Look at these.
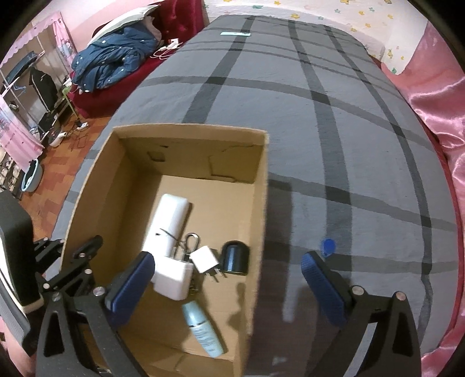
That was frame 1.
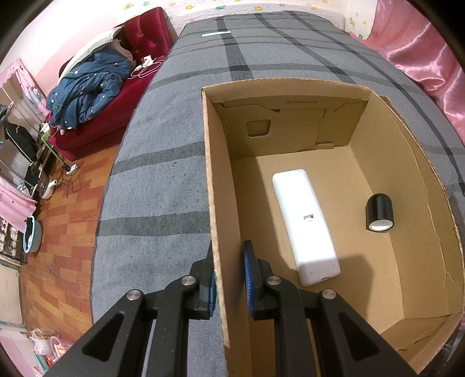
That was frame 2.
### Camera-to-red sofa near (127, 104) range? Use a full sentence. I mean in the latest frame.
The photo places the red sofa near (127, 104) at a depth of 88.7 centimetres.

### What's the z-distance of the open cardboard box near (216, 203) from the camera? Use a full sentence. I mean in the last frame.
The open cardboard box near (216, 203) sits 9.7 centimetres from the camera.

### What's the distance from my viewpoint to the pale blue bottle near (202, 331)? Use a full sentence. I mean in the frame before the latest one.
The distance from the camera to the pale blue bottle near (202, 331) comes out to 17.9 centimetres.

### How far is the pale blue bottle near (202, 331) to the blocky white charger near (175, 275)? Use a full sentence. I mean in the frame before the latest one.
A string stretched from the pale blue bottle near (202, 331) to the blocky white charger near (175, 275) would measure 8.1 centimetres.

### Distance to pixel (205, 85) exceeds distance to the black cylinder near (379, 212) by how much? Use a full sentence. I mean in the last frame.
The extra depth of pixel (205, 85) over the black cylinder near (379, 212) is 19.8 centimetres.

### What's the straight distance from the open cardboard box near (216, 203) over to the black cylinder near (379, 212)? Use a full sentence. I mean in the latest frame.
The straight-line distance between the open cardboard box near (216, 203) and the black cylinder near (379, 212) is 19.2 centimetres.

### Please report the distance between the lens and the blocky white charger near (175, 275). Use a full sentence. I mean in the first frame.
The estimated depth of the blocky white charger near (175, 275) from the camera is 19.7 centimetres.

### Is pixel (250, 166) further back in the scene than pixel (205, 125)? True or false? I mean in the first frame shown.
True.

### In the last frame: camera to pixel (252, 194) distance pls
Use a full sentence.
Along the camera's viewing axis, pixel (252, 194) is 21.7 centimetres out.

